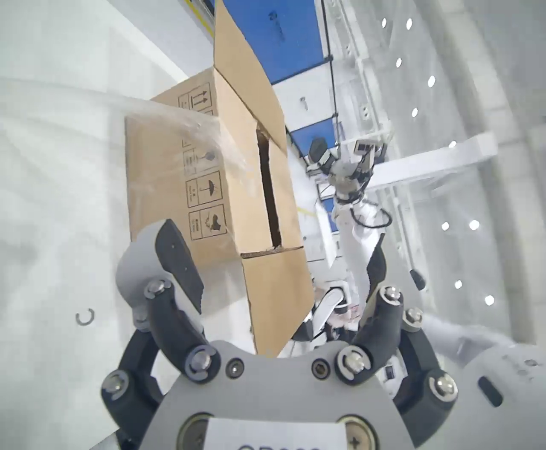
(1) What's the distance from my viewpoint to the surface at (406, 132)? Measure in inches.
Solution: Approx. 232.6 in.
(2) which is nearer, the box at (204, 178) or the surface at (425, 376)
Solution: The surface at (425, 376).
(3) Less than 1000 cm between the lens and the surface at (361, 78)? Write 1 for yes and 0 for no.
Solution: 1
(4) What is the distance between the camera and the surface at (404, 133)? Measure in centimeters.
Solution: Approx. 593.4 cm.
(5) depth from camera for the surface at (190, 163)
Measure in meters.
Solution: Approx. 0.239 m.
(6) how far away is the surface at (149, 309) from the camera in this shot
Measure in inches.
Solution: Approx. 2.8 in.
